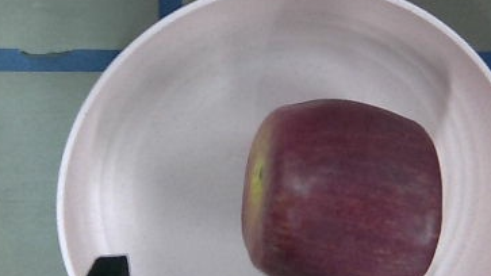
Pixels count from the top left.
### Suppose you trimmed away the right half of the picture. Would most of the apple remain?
no

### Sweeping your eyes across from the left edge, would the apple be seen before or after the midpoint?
after

